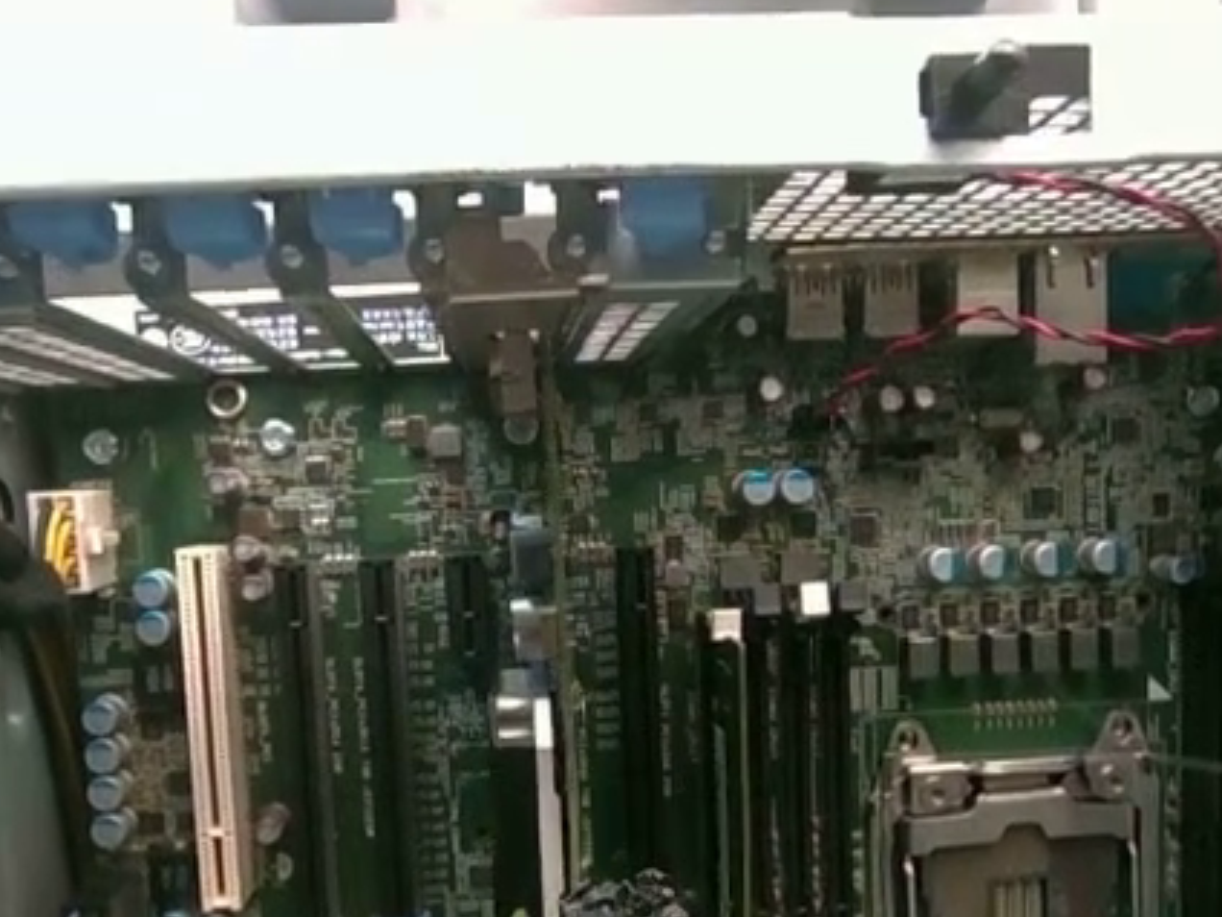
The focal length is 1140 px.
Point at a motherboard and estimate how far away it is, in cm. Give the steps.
Location: (451, 647)
Edges: (85, 690), (1177, 690)
Apparent size = 1177 - 85 = 1092 px
Actual size ≈ 27.2 cm
Distance from the camera = focal length × actual size / apparent size = 1140 × 27.2 / 1092 = 28.4 cm
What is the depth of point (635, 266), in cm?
16.5
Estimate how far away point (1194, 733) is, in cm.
28.8
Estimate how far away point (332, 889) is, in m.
0.278
